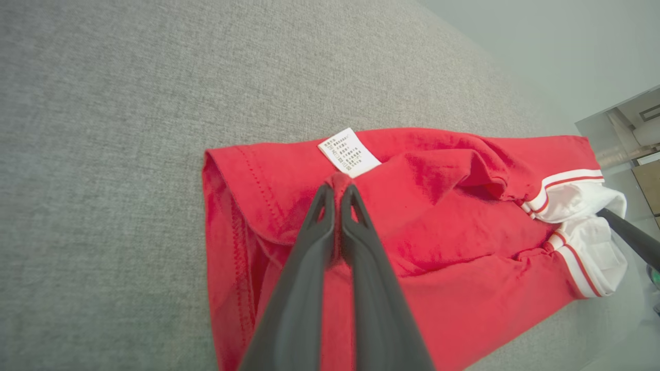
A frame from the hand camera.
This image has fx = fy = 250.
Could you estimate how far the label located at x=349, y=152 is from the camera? Approx. 159 mm.
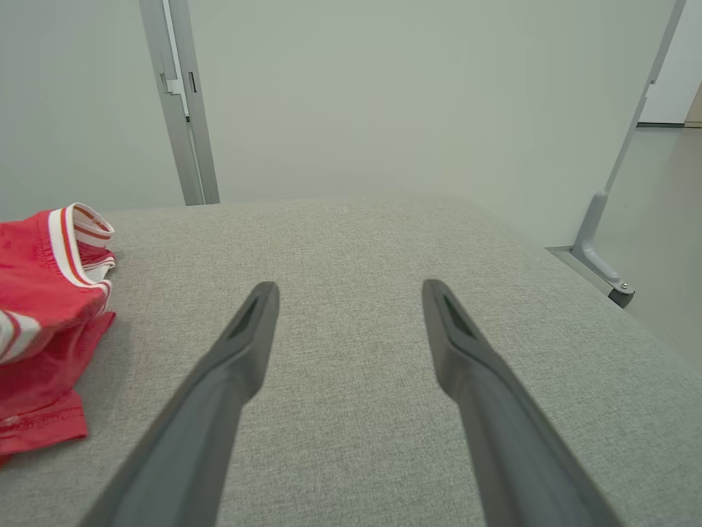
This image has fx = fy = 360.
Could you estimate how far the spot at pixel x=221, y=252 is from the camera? Approx. 353 mm.
